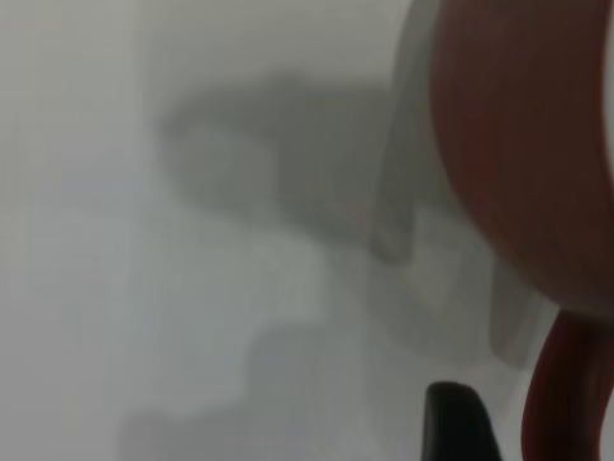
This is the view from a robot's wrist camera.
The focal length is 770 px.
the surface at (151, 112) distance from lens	18.4 centimeters
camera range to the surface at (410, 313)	18.8 centimeters
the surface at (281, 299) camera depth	18.9 centimeters
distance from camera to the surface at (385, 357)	19.0 centimeters
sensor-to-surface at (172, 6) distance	17.9 centimeters
